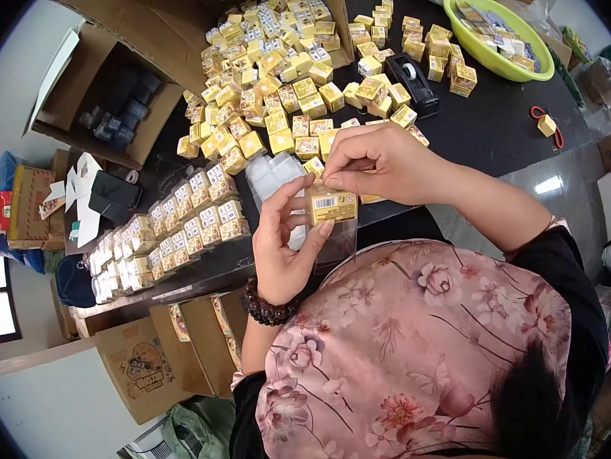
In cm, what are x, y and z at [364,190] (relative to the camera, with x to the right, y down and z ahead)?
(5.3, -3.5, 20.4)

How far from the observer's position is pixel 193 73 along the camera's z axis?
1.372 ft

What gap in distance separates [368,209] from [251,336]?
12.65 inches

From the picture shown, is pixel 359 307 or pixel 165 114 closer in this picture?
pixel 359 307

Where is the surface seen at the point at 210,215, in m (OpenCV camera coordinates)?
(-0.211, -0.032, 0.493)

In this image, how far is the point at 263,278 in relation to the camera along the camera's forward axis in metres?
0.248

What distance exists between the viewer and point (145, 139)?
2.085 ft

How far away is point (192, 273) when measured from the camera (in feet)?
1.890

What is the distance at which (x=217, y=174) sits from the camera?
0.489 metres

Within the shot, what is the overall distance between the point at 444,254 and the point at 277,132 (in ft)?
1.320

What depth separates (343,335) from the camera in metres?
0.217

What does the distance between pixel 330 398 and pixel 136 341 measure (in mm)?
1255

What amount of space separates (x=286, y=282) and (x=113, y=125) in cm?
80.8

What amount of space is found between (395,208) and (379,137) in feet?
0.970

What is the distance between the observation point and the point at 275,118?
1.541ft

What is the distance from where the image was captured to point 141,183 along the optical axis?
64.3 cm

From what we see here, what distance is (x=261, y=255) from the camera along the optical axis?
23.3cm

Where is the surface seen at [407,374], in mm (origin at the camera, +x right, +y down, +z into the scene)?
(88, 125, 160)

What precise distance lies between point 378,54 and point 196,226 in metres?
0.583
